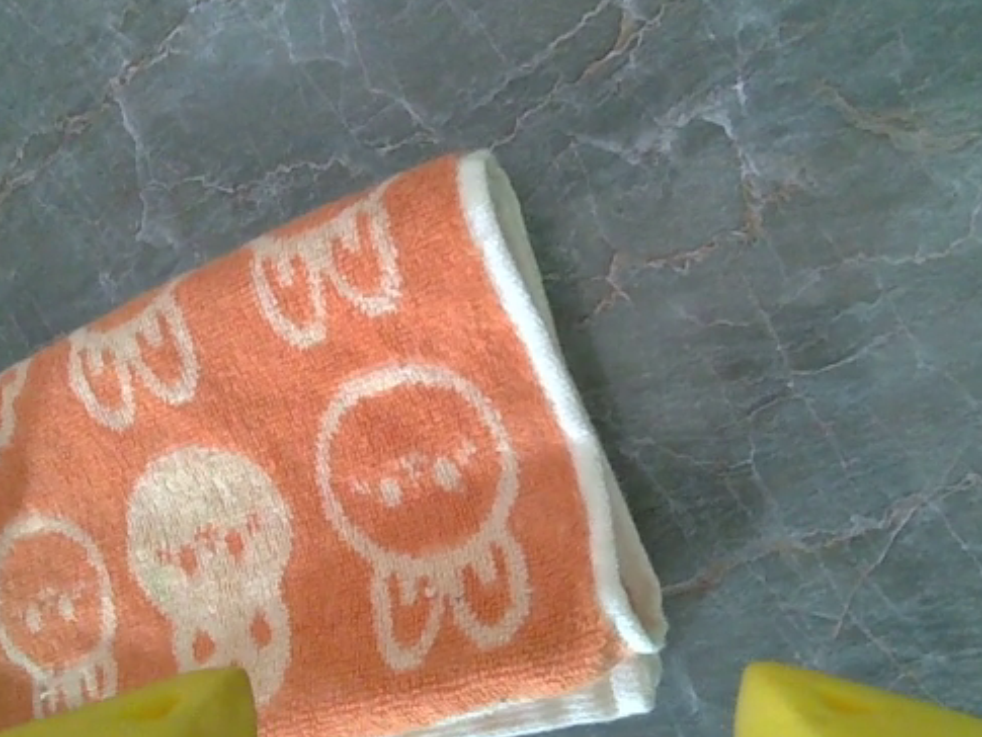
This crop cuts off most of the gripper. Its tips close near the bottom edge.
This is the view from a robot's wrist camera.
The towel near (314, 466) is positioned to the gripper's left.
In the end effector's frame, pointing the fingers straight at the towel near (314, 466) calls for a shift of 4.1 cm to the left and 2.0 cm down.
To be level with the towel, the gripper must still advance 8.9 cm.
